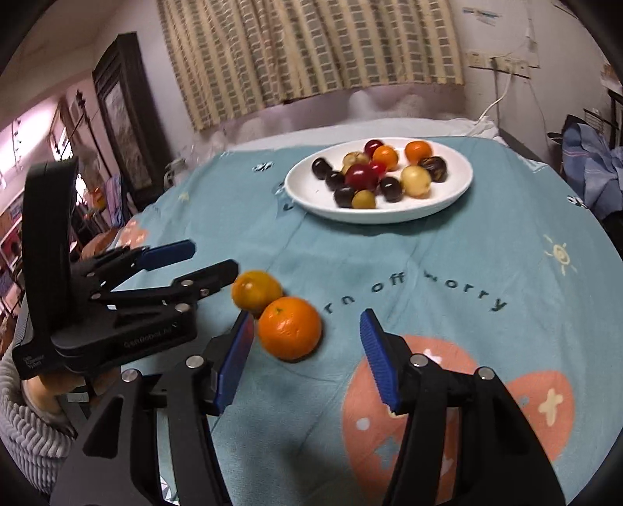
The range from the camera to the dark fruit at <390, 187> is 25.6 cm.
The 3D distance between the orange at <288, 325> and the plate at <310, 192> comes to 22.6 cm.
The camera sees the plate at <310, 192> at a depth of 32.9 cm.
